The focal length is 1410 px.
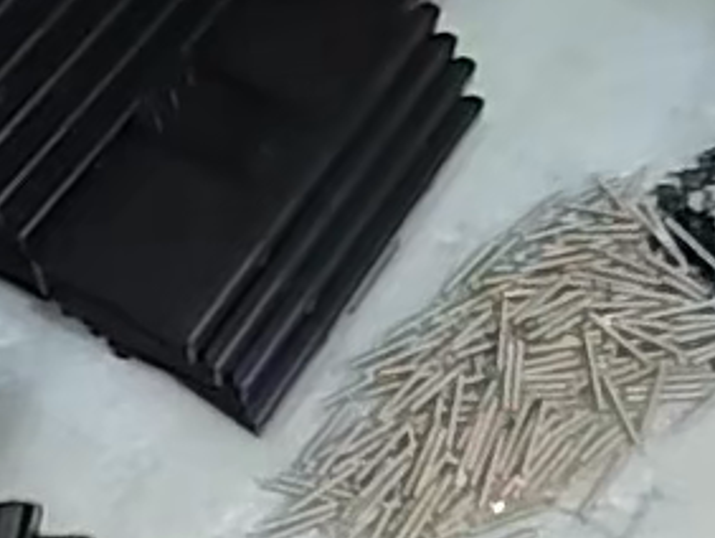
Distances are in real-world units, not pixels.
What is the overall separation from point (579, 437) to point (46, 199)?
226 millimetres

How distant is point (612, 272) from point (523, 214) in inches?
2.06

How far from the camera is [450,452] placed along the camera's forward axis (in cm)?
54.5

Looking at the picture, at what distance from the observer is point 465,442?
1.787ft

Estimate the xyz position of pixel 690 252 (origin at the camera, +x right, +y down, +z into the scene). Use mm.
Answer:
(137, -7, 569)

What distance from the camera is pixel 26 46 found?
21.33 inches

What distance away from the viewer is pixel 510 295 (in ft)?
1.860

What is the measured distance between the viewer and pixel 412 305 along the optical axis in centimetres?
58.5

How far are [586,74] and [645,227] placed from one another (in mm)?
91

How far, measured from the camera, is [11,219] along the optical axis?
55.2cm

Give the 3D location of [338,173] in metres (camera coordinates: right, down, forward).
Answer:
(-0.007, -0.037, 0.546)

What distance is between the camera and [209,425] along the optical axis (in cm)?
57.4

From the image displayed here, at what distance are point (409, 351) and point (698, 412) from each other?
0.119 meters

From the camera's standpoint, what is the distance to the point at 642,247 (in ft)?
1.868

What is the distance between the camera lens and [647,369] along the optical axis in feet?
1.814

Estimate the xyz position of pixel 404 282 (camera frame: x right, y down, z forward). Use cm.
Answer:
(2.0, 0.6, 59.1)
